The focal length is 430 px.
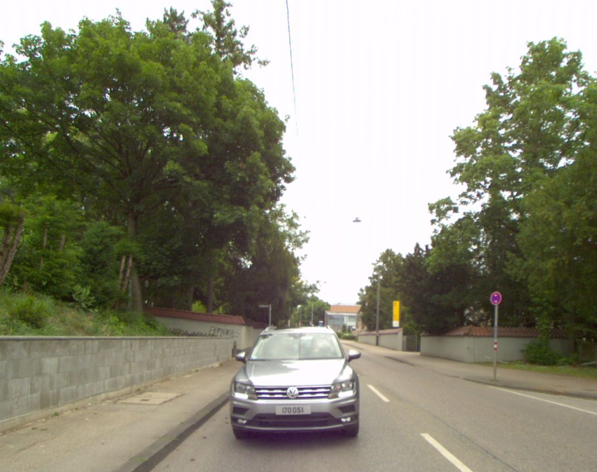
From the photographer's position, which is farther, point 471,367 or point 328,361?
point 471,367

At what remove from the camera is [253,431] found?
203 inches

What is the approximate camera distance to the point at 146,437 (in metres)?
5.77

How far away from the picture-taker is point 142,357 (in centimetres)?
983

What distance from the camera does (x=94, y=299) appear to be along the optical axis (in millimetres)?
13095

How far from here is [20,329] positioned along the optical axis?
812cm

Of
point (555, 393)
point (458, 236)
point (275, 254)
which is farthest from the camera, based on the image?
point (275, 254)

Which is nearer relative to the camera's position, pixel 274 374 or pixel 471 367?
pixel 274 374

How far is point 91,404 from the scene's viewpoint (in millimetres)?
7326

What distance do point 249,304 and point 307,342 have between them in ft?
61.4

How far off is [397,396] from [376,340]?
46.5 m

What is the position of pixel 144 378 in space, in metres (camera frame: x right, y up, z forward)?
(-3.67, -3.37, 9.88)

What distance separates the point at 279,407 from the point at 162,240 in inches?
633

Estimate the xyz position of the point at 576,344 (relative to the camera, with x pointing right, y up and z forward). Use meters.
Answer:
(14.93, -5.74, 22.15)

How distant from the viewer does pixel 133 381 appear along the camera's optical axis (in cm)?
926

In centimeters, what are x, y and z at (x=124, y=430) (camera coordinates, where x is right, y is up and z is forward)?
(-268, -295, 620)

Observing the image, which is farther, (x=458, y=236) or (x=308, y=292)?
(x=308, y=292)

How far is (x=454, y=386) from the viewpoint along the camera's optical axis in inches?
500

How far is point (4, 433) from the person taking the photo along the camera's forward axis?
5.19 metres

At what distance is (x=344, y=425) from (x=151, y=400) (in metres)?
5.34

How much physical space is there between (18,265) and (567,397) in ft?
47.9

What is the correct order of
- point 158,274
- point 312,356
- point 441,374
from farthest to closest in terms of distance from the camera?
point 158,274 > point 441,374 > point 312,356

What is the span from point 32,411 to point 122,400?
2941 mm
